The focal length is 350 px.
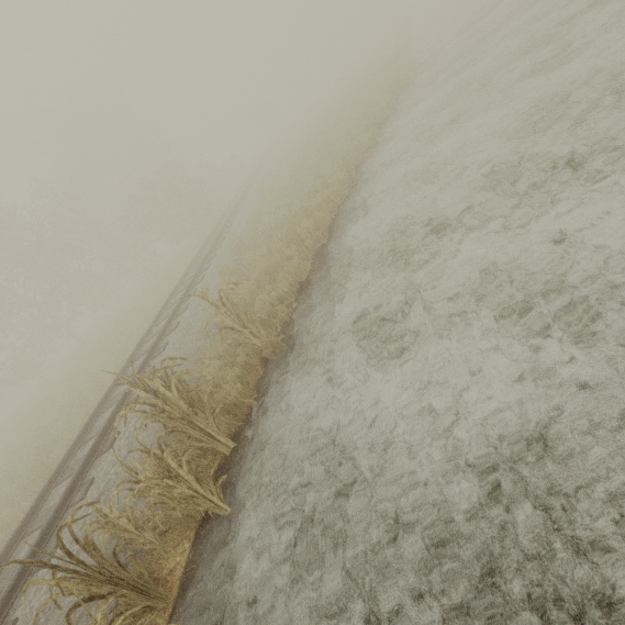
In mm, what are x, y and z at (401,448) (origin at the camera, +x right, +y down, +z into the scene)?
(922, 1409, 3638)

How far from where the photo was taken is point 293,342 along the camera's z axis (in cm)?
655

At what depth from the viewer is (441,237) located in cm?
581

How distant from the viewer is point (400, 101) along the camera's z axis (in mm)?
14563

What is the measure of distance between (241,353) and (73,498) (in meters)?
3.89

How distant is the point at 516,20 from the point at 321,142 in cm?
955

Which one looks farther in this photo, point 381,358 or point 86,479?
point 86,479

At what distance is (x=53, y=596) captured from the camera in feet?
10.2

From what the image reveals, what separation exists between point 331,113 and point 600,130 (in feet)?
71.5

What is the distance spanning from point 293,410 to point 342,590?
240cm

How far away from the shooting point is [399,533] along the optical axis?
3.09m

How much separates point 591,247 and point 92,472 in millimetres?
8590

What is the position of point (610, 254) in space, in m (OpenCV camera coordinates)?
(3.04, -0.59, 3.55)

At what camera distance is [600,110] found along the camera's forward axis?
522 cm

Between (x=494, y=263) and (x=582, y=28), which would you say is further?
(x=582, y=28)

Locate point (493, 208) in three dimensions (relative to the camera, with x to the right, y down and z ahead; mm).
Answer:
(2807, -1615, 5398)

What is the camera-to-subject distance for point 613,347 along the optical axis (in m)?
2.97

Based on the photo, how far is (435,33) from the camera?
2162 cm

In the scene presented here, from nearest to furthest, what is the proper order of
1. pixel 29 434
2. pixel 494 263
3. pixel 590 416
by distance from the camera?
pixel 590 416, pixel 494 263, pixel 29 434

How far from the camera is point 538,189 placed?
196 inches

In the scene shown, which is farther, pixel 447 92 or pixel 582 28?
pixel 447 92

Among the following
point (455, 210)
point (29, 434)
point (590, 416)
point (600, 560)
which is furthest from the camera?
point (29, 434)
